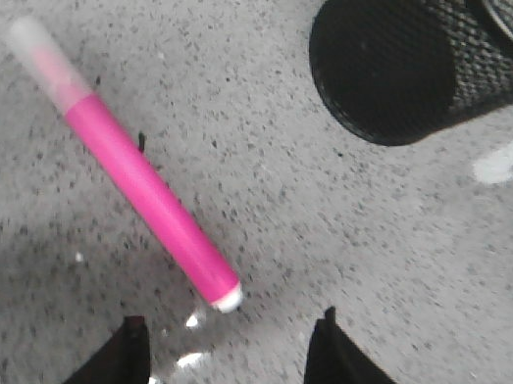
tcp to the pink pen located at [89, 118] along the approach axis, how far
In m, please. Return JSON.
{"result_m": 0.088}
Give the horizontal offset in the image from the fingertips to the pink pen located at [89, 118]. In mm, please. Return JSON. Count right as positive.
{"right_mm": -53}
